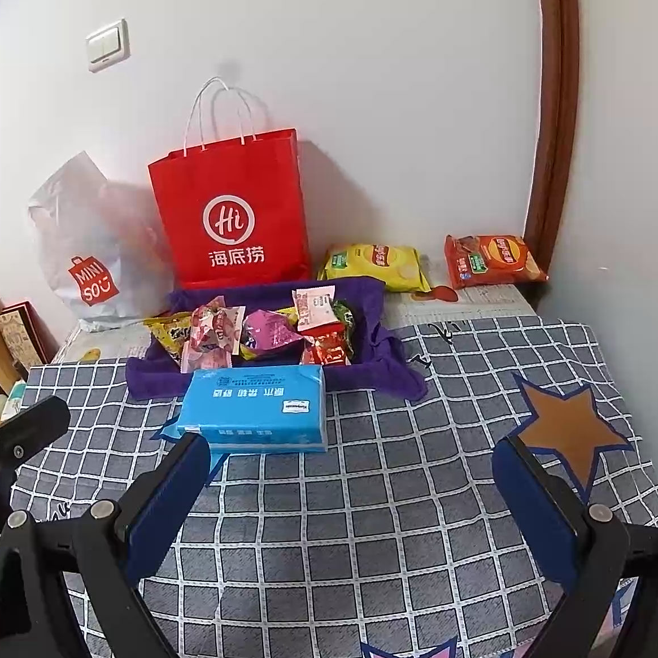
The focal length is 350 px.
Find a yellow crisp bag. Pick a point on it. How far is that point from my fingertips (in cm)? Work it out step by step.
Where the fingertips would meet: at (355, 435), depth: about 12.9 cm
Yellow crisp bag: at (393, 264), depth: about 59.4 cm
Forward = object depth - fingertip depth = 59.4 - 12.9 = 46.5 cm
Right of the fingertips: about 7.0 cm
Down from the fingertips: about -16.7 cm
Distance = sqrt(forward^2 + right^2 + down^2) = sqrt(46.5^2 + 7.0^2 + (-16.7)^2) = 49.9 cm
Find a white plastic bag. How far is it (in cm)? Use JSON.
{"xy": [101, 239], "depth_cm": 42.9}
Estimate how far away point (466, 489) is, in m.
0.31
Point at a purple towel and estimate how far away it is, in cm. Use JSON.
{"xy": [380, 366], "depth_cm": 40.7}
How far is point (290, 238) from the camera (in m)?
0.52
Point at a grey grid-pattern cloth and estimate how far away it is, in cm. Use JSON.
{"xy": [389, 542], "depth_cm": 27.5}
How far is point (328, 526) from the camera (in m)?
0.29
